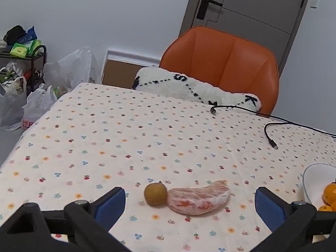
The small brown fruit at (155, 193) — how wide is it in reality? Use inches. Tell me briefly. Measured across, the small brown fruit at (155, 193) comes to 1.0 inches.
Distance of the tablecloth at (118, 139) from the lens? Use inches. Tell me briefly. The distance from the camera to the tablecloth at (118, 139) is 13.3 inches.
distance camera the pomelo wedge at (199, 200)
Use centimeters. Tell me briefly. Relative to the camera, the pomelo wedge at (199, 200) sits at a depth of 24.8 centimeters.
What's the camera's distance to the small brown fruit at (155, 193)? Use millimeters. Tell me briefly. In this image, the depth of the small brown fruit at (155, 193) is roughly 242 millimeters.
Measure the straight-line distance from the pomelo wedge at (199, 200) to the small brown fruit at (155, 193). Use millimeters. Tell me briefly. From the pomelo wedge at (199, 200) to the small brown fruit at (155, 193) it is 48 millimeters.
